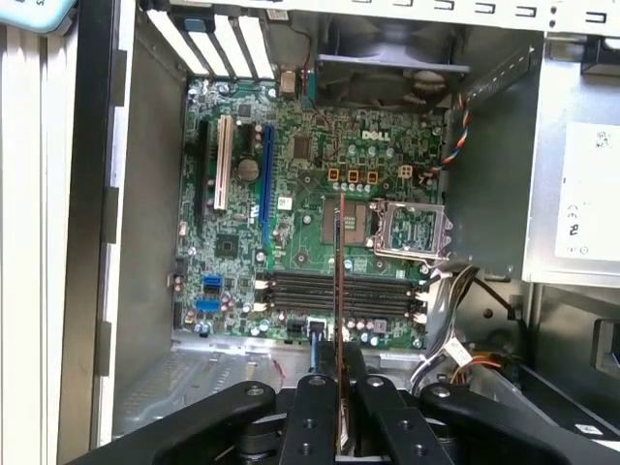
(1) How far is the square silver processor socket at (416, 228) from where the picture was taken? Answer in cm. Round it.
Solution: That's 37 cm.
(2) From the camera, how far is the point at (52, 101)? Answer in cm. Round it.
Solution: Depth: 37 cm.
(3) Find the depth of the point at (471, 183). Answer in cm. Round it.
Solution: It's roughly 31 cm from the lens.
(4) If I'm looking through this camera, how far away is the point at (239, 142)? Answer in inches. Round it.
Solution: Approximately 14 in.
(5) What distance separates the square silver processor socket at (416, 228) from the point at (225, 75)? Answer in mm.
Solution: That's roughly 230 mm.
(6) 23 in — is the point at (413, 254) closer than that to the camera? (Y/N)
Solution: Y
